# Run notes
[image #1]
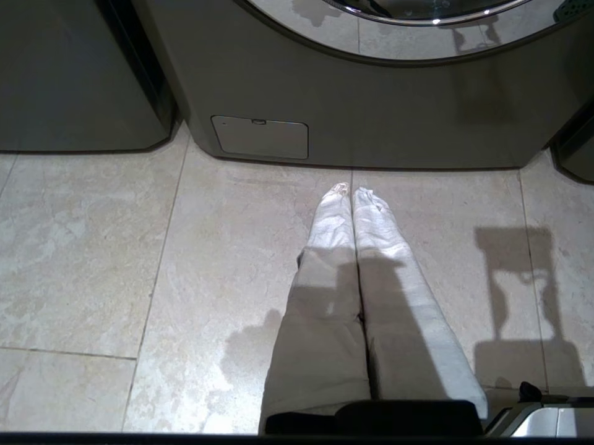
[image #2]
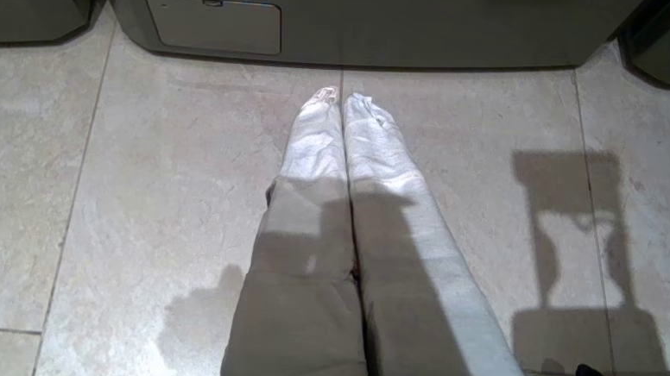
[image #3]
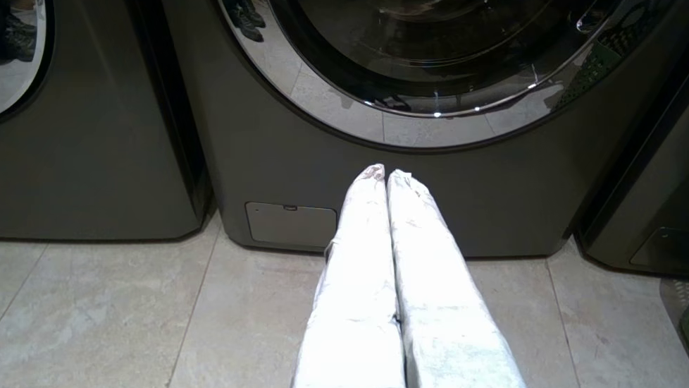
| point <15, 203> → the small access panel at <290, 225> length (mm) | 487 |
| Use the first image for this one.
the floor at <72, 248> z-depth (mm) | 745 |
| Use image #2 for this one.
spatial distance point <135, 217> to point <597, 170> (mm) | 595 |
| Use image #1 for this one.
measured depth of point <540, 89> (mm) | 558 |
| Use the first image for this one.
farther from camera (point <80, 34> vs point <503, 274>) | point <503, 274> |
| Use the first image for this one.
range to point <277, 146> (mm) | 726 |
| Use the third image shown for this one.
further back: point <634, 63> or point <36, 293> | point <36, 293> |
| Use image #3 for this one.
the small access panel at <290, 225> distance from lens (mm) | 830 |
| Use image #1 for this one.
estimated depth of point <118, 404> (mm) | 644 |
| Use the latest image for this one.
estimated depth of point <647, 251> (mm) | 825 |
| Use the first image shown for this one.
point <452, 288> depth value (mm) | 692 |
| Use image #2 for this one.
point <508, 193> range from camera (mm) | 748 |
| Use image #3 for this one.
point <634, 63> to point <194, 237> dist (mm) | 788 |
